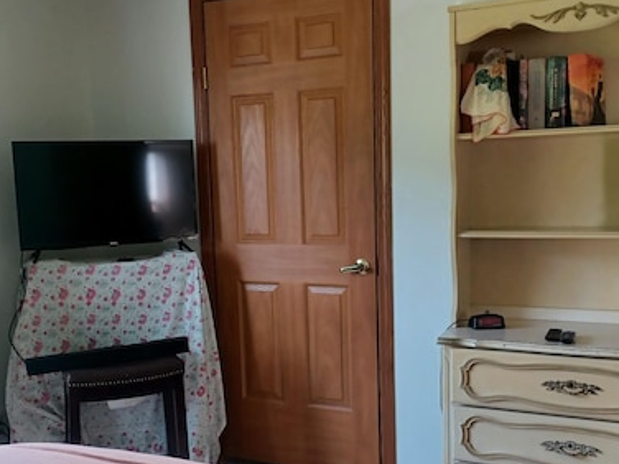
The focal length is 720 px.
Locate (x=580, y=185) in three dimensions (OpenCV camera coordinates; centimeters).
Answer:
(94, -16, 257)

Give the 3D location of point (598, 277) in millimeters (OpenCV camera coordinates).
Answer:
(1008, 161, 2564)

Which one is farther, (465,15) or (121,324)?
(121,324)

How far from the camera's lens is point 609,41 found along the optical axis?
2.49m

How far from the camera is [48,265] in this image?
111 inches

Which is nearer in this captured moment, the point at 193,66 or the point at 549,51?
the point at 549,51

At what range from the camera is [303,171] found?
3016 mm

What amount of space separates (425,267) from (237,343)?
3.04 feet

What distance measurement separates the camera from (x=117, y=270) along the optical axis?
2.91 meters

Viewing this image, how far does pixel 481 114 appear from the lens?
2403 mm

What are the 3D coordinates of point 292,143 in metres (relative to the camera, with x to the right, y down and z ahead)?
(-0.07, -0.36, 3.03)

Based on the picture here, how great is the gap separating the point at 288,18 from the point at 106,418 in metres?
1.82

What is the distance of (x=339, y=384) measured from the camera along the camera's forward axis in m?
3.05

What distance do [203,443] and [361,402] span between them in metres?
0.68

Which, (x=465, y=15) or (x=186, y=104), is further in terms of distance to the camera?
(x=186, y=104)

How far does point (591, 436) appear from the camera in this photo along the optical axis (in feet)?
7.27

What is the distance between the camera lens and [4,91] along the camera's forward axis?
2.93 m

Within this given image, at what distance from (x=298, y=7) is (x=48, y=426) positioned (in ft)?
6.44

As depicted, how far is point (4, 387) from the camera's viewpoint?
2.90m

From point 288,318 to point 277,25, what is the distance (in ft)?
4.03

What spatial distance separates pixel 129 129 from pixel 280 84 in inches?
30.8
